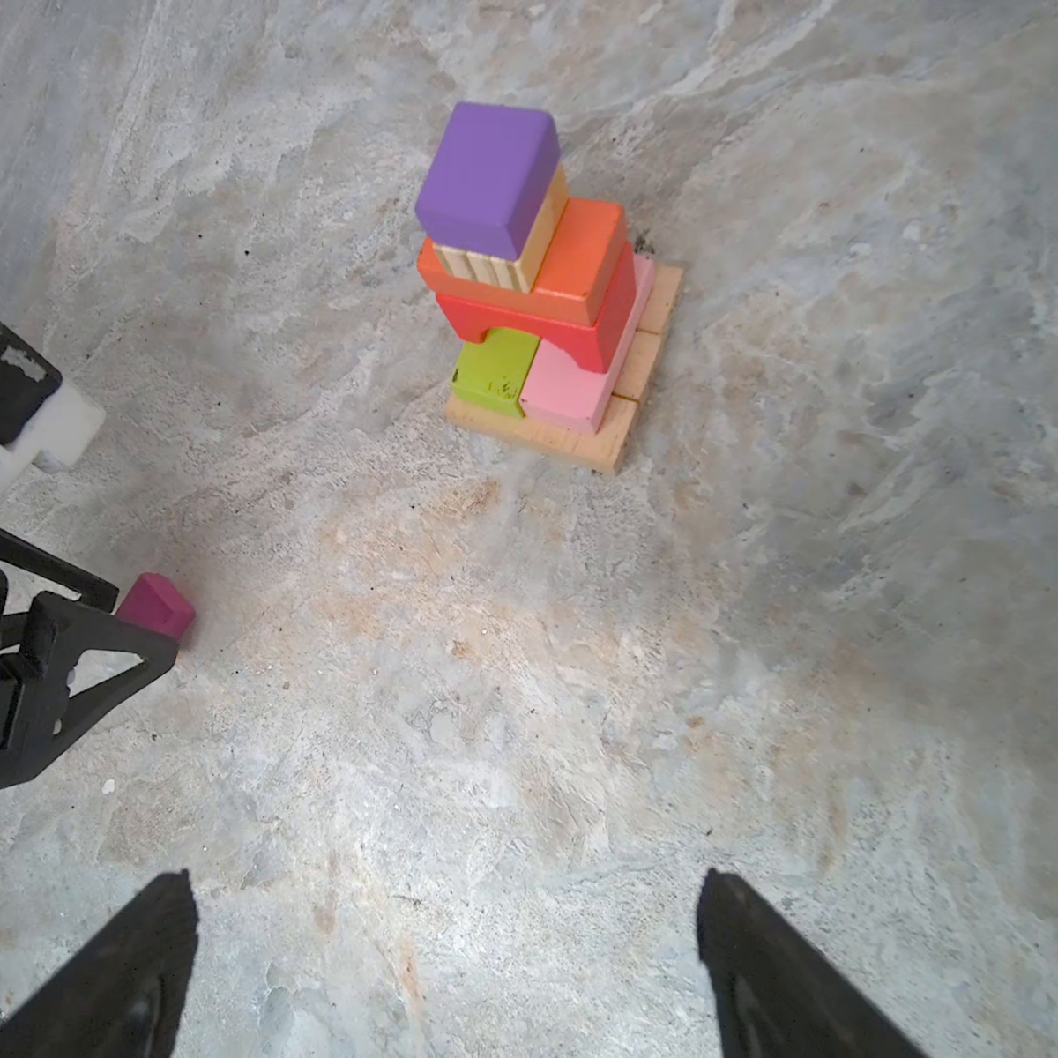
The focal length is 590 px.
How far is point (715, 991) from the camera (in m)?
0.085
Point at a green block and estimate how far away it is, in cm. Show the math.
Location: (493, 365)
Edges: (458, 361), (527, 376)
Size in the image = √((527 − 458)² + (376 − 361)²) = 71 px
True size ≈ 2.8 cm
Depth = focal length × true size ÷ size in the image = 590 × 2.8 ÷ 71 = 23.3 cm
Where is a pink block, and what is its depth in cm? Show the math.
Location: (152, 604)
Edges: (129, 589), (189, 626)
Size in the image = √((189 − 129)² + (626 − 589)²) = 70 px
True size ≈ 3.5 cm
Depth = focal length × true size ÷ size in the image = 590 × 3.5 ÷ 70 = 29.5 cm
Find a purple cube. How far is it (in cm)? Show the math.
Location: (499, 152)
Edges: (436, 155), (543, 198)
Size in the image = √((543 − 436)² + (198 − 155)²) = 115 px
True size ≈ 3.2 cm
Depth = focal length × true size ÷ size in the image = 590 × 3.2 ÷ 115 = 16.4 cm
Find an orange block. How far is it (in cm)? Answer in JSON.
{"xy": [587, 244], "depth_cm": 17.5}
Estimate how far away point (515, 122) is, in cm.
15.6
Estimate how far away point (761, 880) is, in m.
0.201
